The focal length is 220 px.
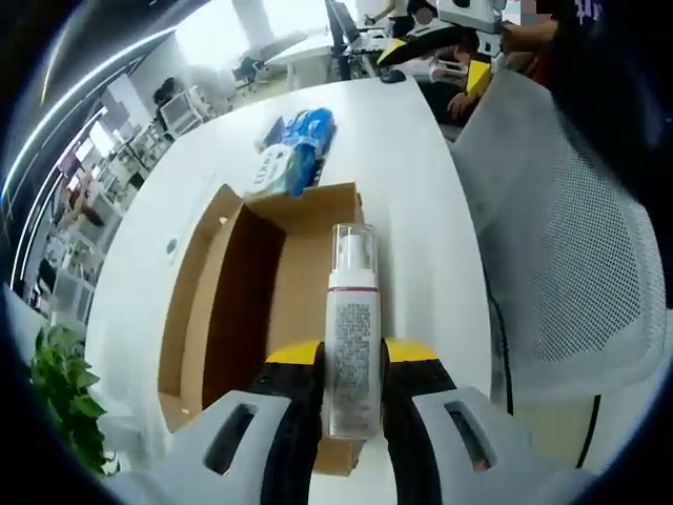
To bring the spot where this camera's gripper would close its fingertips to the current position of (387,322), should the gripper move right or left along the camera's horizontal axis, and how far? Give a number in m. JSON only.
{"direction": "right", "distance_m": 0.053}

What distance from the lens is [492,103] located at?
229mm

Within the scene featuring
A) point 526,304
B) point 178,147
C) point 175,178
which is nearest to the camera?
point 526,304

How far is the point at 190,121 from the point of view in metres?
2.00

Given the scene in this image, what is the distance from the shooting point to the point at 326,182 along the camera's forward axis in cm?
38.5

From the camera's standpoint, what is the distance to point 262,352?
25.2 cm

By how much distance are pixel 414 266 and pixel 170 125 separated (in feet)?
9.91

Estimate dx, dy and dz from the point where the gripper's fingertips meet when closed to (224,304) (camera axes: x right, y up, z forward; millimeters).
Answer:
(-135, -19, 97)

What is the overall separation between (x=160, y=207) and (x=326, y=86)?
0.70 metres

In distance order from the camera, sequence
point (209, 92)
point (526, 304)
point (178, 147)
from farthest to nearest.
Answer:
point (209, 92) → point (178, 147) → point (526, 304)

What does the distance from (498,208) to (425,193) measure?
0.400 ft

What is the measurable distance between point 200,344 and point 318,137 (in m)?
0.40

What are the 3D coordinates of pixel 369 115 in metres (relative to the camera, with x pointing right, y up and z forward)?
(0.062, 0.322, 0.489)

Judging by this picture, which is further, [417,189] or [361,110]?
[361,110]

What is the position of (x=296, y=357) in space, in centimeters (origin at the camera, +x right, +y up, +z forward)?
(-2.2, -5.0, 8.7)

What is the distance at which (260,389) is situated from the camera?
0.06 m

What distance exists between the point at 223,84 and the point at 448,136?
4.87m

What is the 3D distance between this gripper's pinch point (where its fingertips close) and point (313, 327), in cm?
14.9

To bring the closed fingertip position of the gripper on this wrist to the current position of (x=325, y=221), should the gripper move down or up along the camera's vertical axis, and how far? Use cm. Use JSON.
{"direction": "up", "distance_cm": 8.1}

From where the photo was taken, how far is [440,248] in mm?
282

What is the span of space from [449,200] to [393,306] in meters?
0.19

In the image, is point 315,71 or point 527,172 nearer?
point 527,172

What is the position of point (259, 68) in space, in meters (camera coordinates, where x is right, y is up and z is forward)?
(-1.740, 3.553, 3.221)

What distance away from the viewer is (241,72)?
123.23 inches

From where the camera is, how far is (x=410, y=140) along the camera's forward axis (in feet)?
1.34

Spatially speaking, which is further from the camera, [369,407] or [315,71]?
[315,71]

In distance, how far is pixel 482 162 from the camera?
0.29 metres
